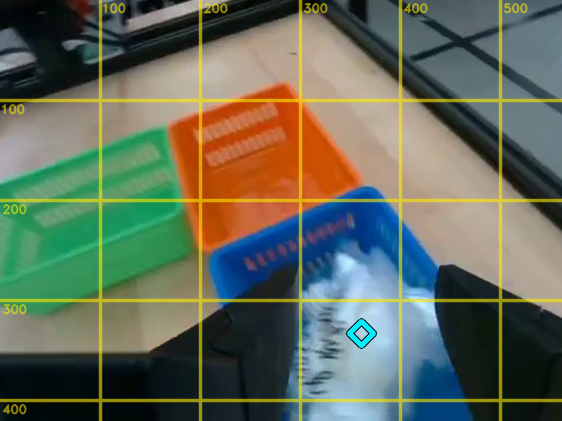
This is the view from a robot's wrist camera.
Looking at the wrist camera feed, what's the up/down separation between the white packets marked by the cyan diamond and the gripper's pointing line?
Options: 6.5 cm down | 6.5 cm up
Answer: 6.5 cm down
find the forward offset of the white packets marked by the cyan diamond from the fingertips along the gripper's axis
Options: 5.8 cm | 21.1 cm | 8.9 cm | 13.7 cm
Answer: 5.8 cm
